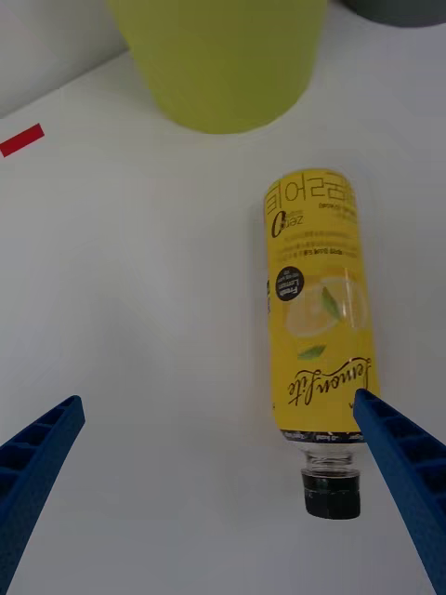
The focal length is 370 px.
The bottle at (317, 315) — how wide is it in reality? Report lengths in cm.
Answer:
5.9
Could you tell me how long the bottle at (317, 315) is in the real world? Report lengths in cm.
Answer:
20.6
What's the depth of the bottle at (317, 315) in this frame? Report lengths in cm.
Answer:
20.7
